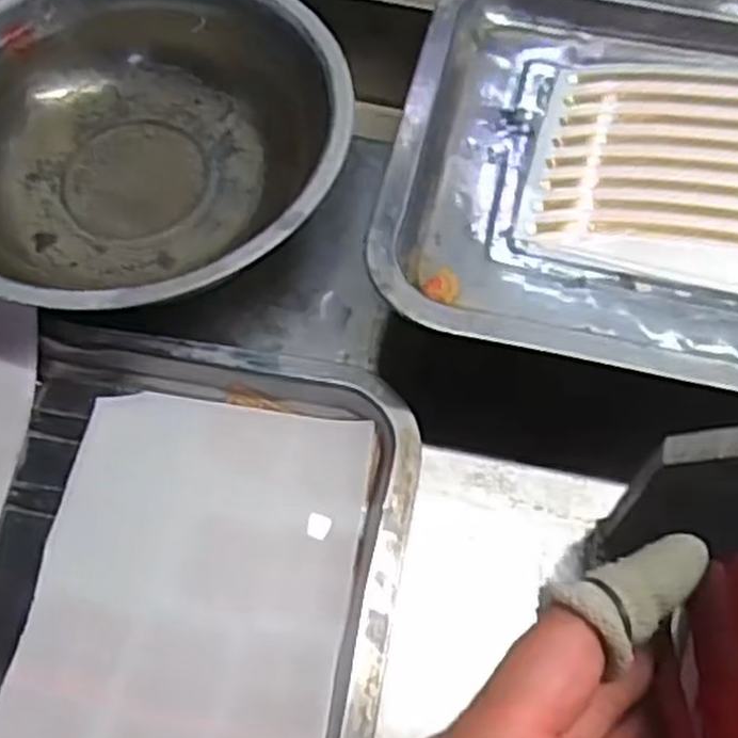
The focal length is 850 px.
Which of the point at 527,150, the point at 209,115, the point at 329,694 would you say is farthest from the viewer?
the point at 209,115

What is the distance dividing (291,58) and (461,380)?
0.176 metres

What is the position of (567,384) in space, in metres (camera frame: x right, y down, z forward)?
(0.090, 0.007, 0.391)

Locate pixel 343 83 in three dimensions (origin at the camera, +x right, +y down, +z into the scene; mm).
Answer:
(-12, -129, 398)

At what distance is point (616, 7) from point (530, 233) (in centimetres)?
14.7

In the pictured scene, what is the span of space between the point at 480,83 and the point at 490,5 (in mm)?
47

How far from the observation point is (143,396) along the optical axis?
37.1 cm

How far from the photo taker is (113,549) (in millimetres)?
339

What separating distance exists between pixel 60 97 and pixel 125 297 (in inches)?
6.25

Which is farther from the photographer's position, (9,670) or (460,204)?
(460,204)

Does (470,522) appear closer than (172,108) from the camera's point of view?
Yes

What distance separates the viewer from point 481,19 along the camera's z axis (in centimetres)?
41.5

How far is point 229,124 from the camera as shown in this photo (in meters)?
0.441

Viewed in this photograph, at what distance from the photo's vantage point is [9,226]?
40.4 cm

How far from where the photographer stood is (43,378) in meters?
0.377

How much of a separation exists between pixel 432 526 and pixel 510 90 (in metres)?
0.199

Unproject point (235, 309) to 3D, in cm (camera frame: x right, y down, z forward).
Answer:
(-6.3, -2.7, 40.2)

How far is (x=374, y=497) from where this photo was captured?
1.117 feet

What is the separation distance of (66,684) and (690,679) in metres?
0.222

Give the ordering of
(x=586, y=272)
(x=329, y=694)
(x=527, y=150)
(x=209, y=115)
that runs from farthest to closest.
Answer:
(x=209, y=115)
(x=527, y=150)
(x=586, y=272)
(x=329, y=694)

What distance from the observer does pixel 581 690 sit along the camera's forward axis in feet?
0.650

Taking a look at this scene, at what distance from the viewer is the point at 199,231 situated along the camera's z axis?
16.21 inches
